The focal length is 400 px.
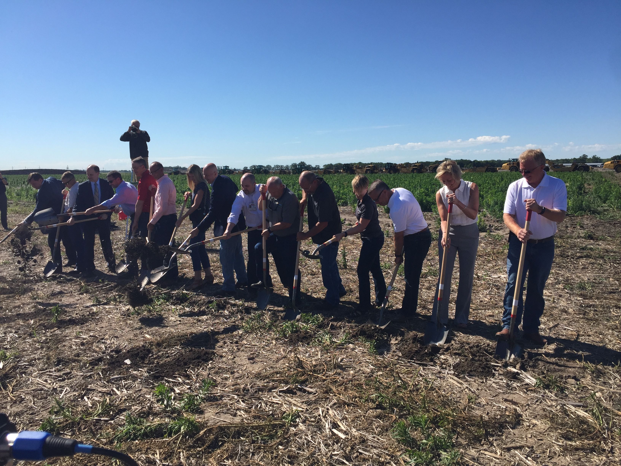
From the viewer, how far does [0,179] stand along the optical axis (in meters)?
13.8

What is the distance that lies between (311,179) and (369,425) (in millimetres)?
3465

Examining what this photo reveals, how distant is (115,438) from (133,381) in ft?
3.29

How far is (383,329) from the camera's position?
5418 mm

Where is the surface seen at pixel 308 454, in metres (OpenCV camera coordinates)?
(-0.01, 1.78, 3.25)

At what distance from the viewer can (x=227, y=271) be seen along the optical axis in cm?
732

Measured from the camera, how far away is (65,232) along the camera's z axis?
930 cm

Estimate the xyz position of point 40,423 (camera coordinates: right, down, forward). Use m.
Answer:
(-2.48, 1.75, 3.72)

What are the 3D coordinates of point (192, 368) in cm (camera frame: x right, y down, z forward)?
(-135, 155, 464)

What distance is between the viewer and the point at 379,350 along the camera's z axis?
16.5ft

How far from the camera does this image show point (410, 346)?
16.2 ft

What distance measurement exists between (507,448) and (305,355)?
7.68 ft

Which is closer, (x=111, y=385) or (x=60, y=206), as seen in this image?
(x=111, y=385)

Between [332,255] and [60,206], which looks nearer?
[332,255]

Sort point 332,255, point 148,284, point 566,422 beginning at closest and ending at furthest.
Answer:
point 566,422 → point 332,255 → point 148,284

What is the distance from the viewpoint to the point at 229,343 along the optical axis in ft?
17.5

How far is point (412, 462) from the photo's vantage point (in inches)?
121

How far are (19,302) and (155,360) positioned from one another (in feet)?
13.0

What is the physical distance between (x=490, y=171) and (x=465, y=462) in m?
61.9

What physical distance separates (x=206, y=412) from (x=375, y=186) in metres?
3.39

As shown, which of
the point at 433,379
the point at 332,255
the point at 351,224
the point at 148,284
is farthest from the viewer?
the point at 351,224

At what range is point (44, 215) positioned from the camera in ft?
29.6

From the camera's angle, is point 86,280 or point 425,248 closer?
point 425,248
